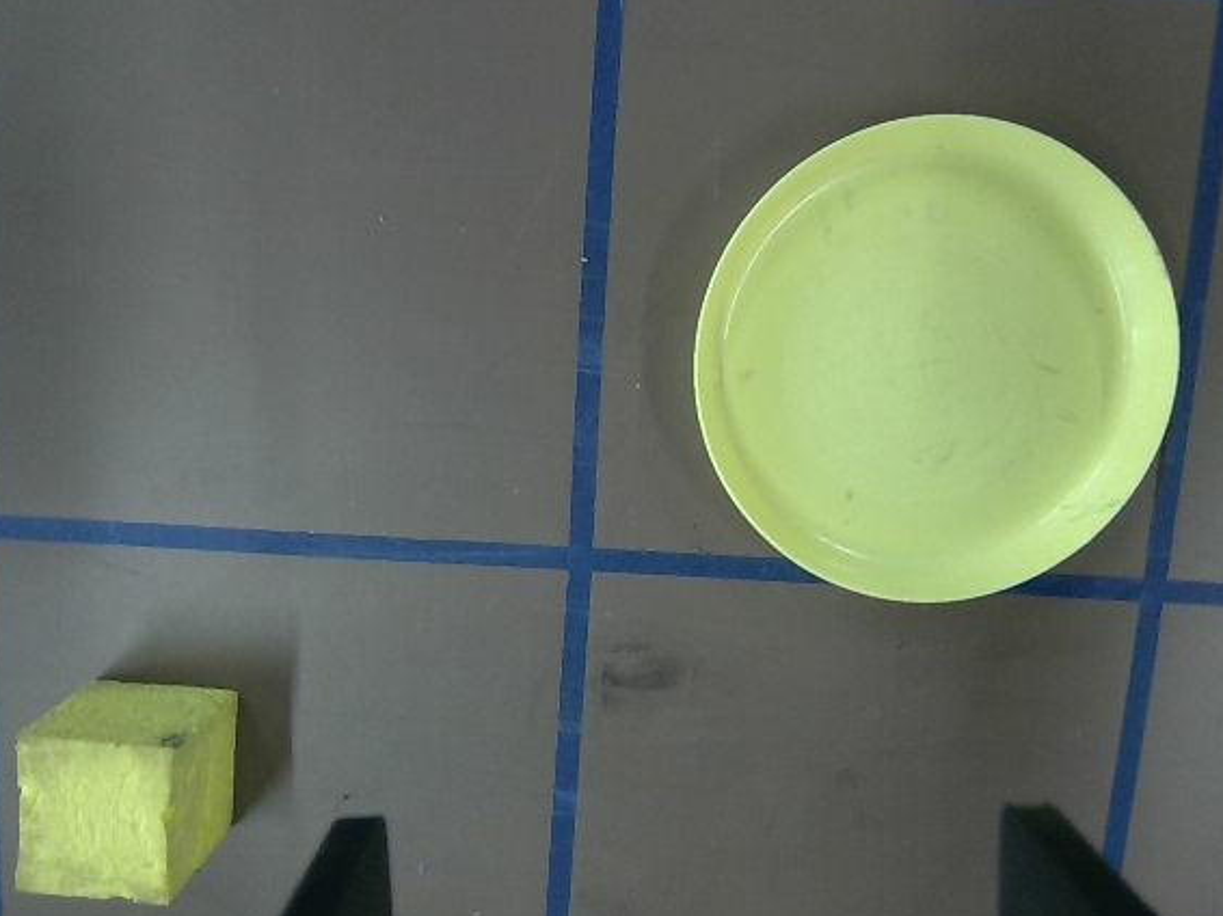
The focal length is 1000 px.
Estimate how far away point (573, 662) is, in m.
0.417
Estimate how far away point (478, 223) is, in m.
0.388
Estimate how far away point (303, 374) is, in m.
0.396
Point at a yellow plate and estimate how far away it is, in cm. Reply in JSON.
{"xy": [936, 351], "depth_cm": 39.5}
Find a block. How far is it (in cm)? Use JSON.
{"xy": [124, 772], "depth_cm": 36.0}
